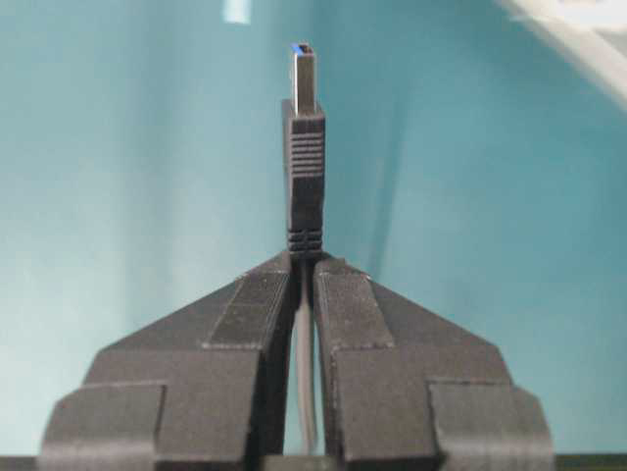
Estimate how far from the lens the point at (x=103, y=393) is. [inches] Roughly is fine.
3 in
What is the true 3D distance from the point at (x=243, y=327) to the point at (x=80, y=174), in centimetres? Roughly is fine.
18 cm
